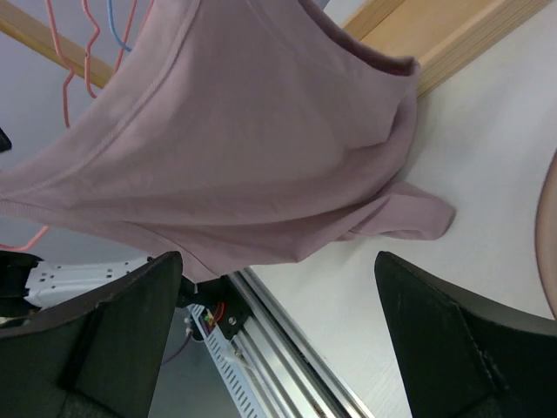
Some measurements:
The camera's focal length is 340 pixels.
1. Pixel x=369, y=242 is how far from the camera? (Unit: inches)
19.4 in.
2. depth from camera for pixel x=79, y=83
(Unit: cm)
65.9 cm.
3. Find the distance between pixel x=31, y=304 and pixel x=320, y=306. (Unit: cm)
44.9 cm.
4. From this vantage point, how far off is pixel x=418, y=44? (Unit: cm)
56.1 cm.
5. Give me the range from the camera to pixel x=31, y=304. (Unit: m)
0.526 m.
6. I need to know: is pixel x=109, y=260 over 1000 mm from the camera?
No.
